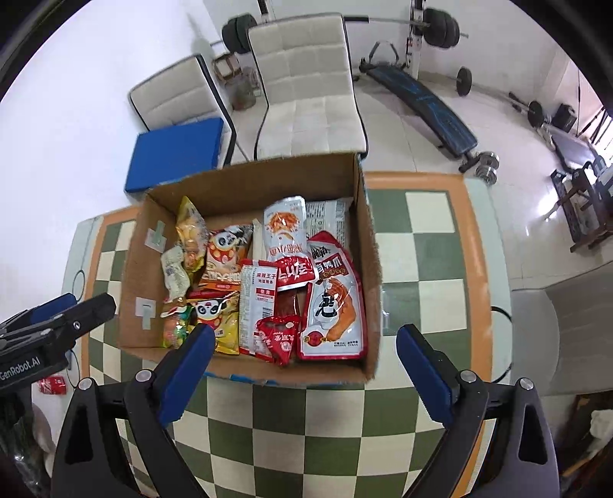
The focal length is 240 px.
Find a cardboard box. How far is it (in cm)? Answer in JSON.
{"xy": [228, 196], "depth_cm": 32.8}
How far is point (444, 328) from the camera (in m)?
0.271
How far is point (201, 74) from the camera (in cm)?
62.3
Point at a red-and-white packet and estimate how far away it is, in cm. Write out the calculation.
Pixel: (284, 218)
Edge pixels: (265, 247), (306, 240)
Size in pixels = sqrt((306 - 265)^2 + (247 - 240)^2) = 42 px
Real size ≈ 5.3 cm
Depth = focal length * real size / size in pixels = 240 * 5.3 / 42 = 30.3 cm
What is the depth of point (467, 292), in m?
0.278
